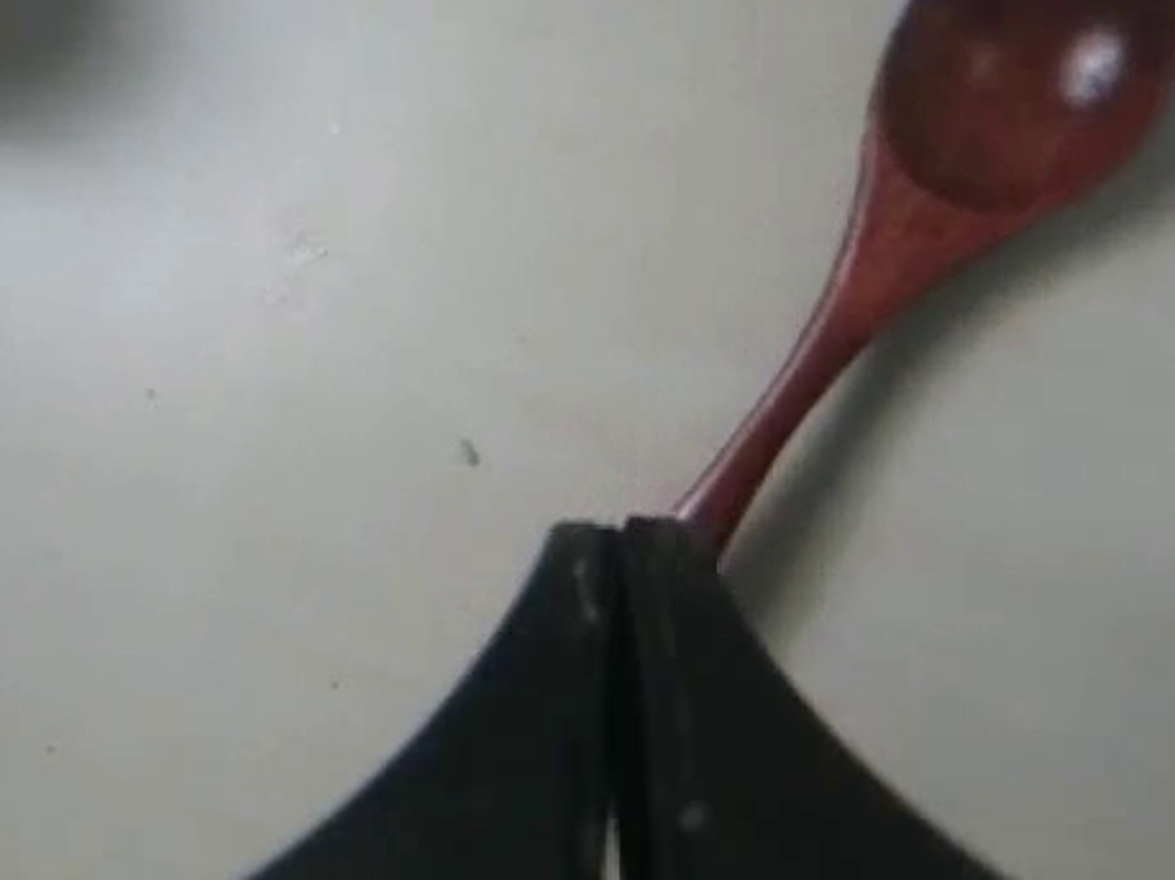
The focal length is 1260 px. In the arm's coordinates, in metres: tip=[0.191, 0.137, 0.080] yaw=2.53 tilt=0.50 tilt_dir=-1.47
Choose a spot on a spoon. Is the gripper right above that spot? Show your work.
Spoon: at (1035, 52)
Going straight down, the gripper lands at: (804, 480)
Gap right in the picture ≈ 0.035 m
Gap up in the picture ≈ 0.066 m
Picture right, in the arm's axes = (cos(yaw), sin(yaw)) = (cos(2.53), sin(2.53)) = (-0.819, 0.574)
Picture up, in the arm's axes = (-sin(yaw), cos(yaw)) = (-0.574, -0.819)
Move = gap right * picture right + gap up * picture up = 0.035 * (-0.819, 0.574) + 0.066 * (-0.574, -0.819) = (-0.067, -0.034) m
New position = tip + move = (0.191, 0.137) + (-0.067, -0.034) = (0.124, 0.103) m
Distance to move = sqrt((-0.067)^2 + (-0.034)^2) = 0.075 m
Lined up (within 0.02 m)? 0.075 >= 0.02, so no
